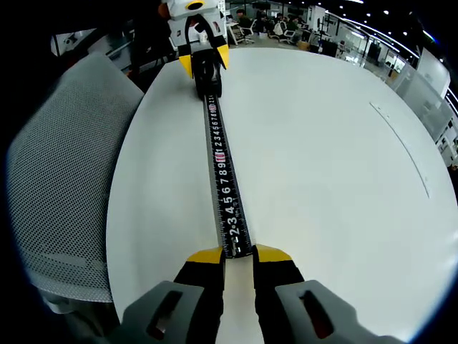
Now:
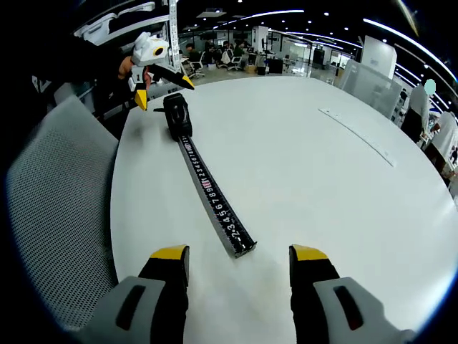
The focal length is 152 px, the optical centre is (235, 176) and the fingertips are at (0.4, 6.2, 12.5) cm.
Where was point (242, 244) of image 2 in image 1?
[237, 246]
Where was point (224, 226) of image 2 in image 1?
[224, 217]
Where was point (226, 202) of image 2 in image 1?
[236, 187]
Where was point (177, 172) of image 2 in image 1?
[193, 135]
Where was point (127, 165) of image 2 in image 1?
[145, 118]
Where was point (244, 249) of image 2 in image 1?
[237, 254]
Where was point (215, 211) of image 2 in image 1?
[219, 194]
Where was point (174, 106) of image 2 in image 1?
[203, 61]
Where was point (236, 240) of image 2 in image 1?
[232, 240]
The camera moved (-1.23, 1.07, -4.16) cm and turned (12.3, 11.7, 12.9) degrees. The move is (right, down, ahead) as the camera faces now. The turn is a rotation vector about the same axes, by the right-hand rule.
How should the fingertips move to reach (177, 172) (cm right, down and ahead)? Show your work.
Match in image 1: (193, 135)
Lens distortion: small
Without the rotation = (193, 135) rotated by (-12.3, -11.7, -12.9) degrees = (154, 181)
Shift in x = 154 - 177 = -23 px
Pixels from centre = 154 - 235 = -81 px
Depth = (focal length * move right - pixels from centre * move ahead) / shift = (152 * (-1.23) - (-81) * (-4.16)) / (-23) = (-186.96 - 336.96) / (-23) = -523.92 / (-23) = 22.8 cm
Right of the camera ≈ -9.2 cm
Down from the camera ≈ -0.6 cm
Offset = (right, down, depth) - fingertips = (-9.2, -0.6, 22.8) - (0.4, 6.2, 12.5) = (-9.6, -6.8, 10.3) cm
If I closed now, would that point be between the fingertips? no
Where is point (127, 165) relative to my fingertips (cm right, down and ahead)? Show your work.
Match in image 1: (145, 118)
Lens distortion: too large to triangulate
Estimated depth ≈ 25.0 cm
Right of the camera ≈ -21.8 cm
Down from the camera ≈ -2.2 cm
Offset = (right, down, depth) - fingertips = (-21.8, -2.2, 25.0) - (0.4, 6.2, 12.5) = (-22.2, -8.4, 12.5) cm
If I closed now, would that point be between the fingertips? no
